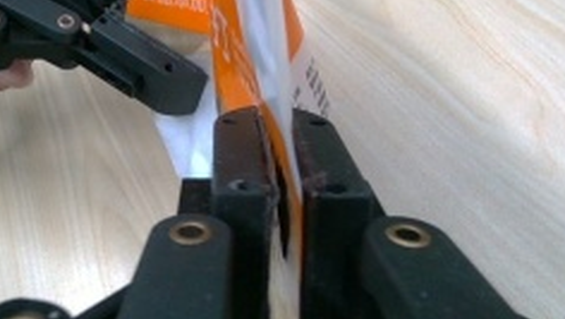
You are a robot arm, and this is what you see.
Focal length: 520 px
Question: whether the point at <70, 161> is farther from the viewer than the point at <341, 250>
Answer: yep

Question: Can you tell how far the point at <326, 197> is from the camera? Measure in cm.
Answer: 7.4 cm

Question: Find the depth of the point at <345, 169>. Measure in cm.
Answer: 8.2 cm

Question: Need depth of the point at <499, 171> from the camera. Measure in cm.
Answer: 21.7 cm

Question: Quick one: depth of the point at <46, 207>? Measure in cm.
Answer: 24.8 cm

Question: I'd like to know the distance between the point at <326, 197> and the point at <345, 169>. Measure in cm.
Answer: 0.9 cm

